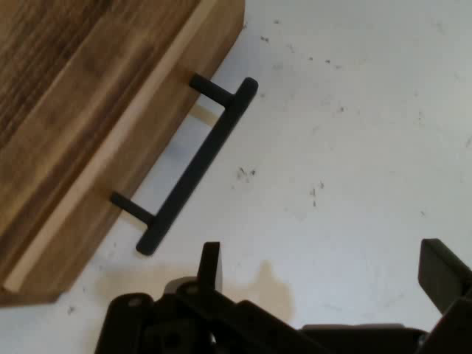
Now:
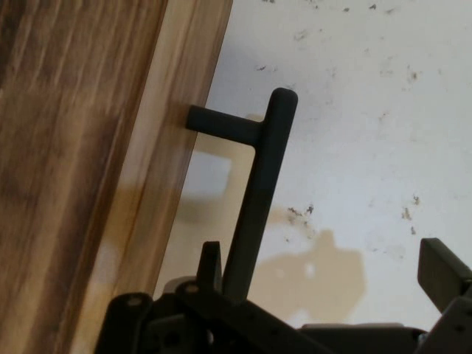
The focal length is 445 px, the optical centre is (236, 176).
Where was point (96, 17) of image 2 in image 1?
out of view
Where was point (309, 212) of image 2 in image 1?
[252, 175]
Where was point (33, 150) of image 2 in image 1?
[108, 50]
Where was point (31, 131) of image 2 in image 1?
[110, 41]
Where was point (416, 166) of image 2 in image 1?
[329, 165]
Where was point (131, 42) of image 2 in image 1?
[173, 15]
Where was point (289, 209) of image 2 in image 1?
[240, 170]
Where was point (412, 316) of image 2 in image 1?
[300, 259]
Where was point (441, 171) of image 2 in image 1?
[344, 173]
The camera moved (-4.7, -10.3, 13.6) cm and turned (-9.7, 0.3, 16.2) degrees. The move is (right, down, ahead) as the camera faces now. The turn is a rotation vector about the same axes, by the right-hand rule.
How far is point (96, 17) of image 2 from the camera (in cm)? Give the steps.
In image 1: out of view, so can't triangulate
Depth by eye ≈ 16.9 cm
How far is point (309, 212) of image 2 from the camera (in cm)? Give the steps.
In image 1: (252, 175)
Lens distortion: small
Without the rotation = (252, 175) rotated by (9.7, -0.3, -16.2) degrees = (238, 96)
Shift in y = 96 - 212 = -116 px
Pixels from centre = 96 - 176 = -80 px
Depth = (focal length * move down - pixels from centre * move ahead) / shift = (445 * (-10.3) - (-80) * 13.6) / (-116) = (-4583.5 - (-1088)) / (-116) = -3495.5 / (-116) = 30.1 cm
